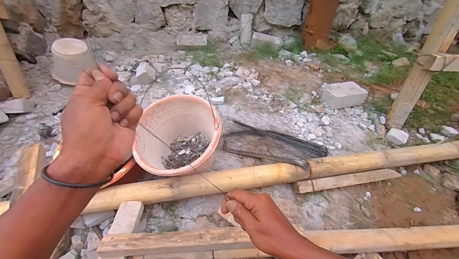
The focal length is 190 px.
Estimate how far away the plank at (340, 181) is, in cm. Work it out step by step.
Edges: (292, 188), (397, 172)
Physical span ≈ 36.6 cm
Span in the image = √((397 - 292)² + (188 - 172)²) = 106 px
Depth = focal length × physical span / span in the image = 190 × 36.6 / 106 = 65.6 cm
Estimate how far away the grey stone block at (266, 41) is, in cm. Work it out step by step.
Edges: (251, 39), (281, 45)
Physical span ≈ 21.8 cm
Span in the image = √((281 - 251)² + (45 - 39)²) = 31 px
Depth = focal length × physical span / span in the image = 190 × 21.8 / 31 = 133.6 cm
